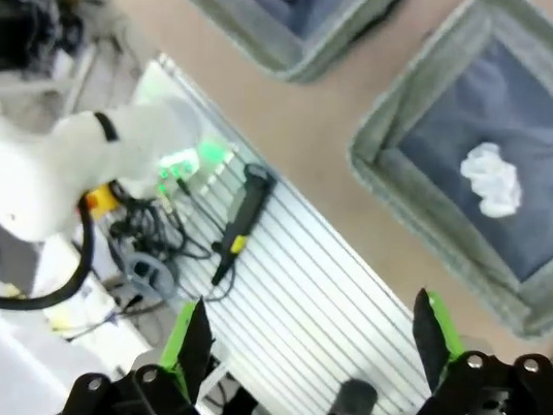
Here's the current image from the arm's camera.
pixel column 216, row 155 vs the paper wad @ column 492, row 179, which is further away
pixel column 216, row 155
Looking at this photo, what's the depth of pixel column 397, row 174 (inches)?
around 14.9 in
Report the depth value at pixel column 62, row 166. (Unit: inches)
around 16.4 in
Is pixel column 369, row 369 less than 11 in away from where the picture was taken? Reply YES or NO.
NO
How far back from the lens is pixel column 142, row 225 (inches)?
around 31.1 in
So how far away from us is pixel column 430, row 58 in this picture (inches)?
around 12.6 in
